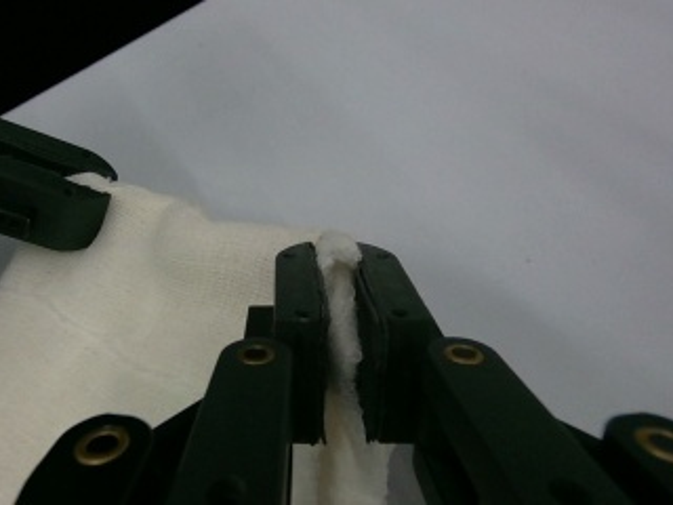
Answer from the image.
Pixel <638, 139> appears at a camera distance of 0.144 metres.
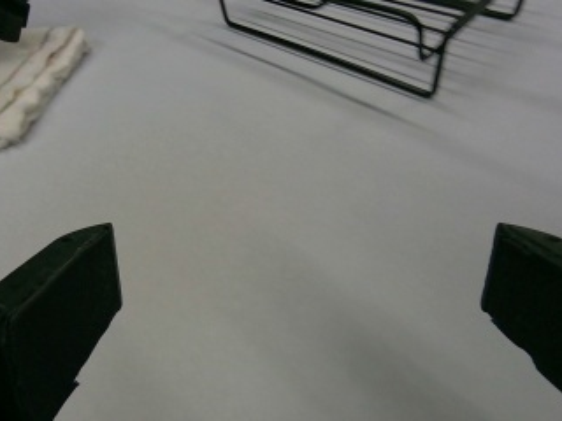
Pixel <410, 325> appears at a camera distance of 0.154 metres.
